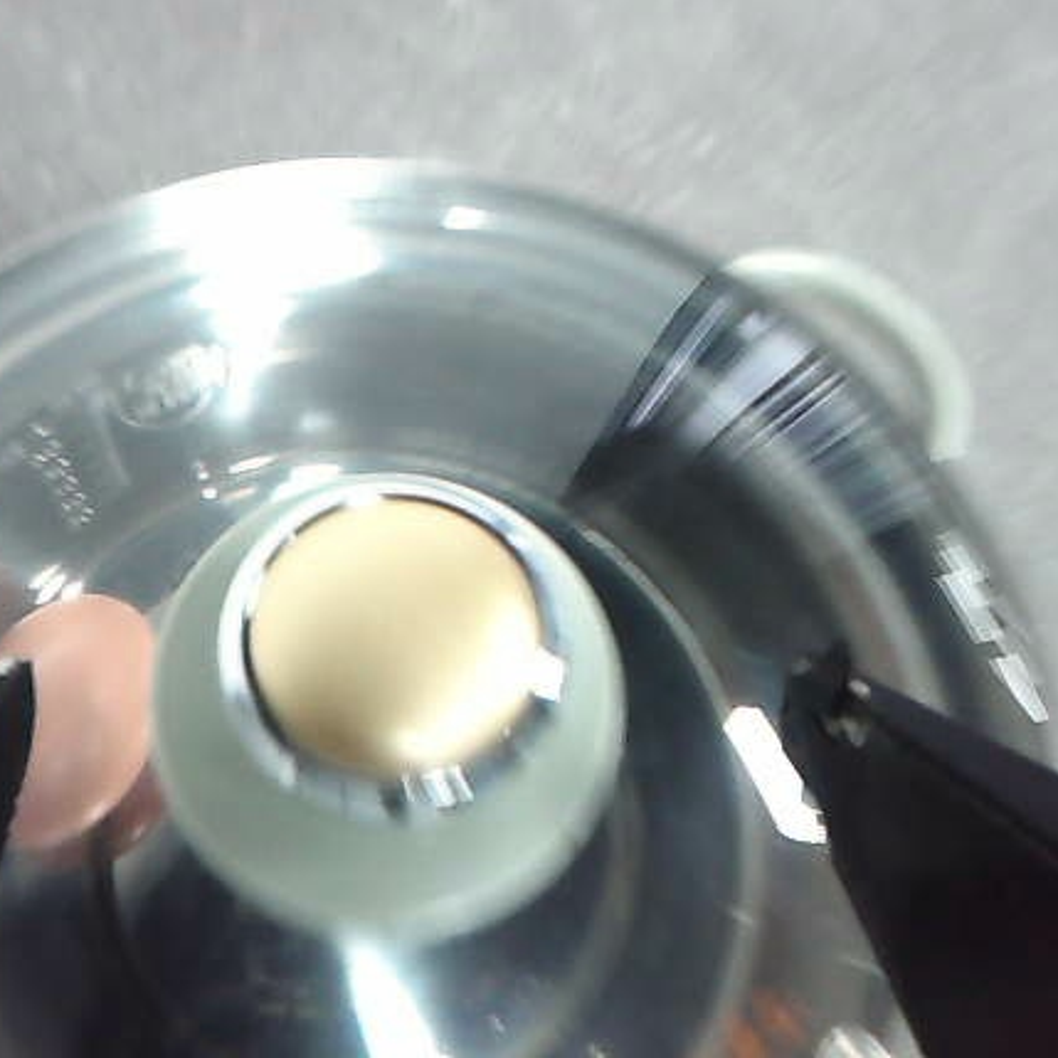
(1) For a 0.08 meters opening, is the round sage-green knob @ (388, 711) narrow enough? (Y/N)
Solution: Y
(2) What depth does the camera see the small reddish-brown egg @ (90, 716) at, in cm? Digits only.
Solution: 26.3
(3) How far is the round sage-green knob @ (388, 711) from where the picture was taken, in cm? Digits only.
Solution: 15.3
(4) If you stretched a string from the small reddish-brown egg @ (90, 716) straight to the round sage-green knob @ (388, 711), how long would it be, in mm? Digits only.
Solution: 134
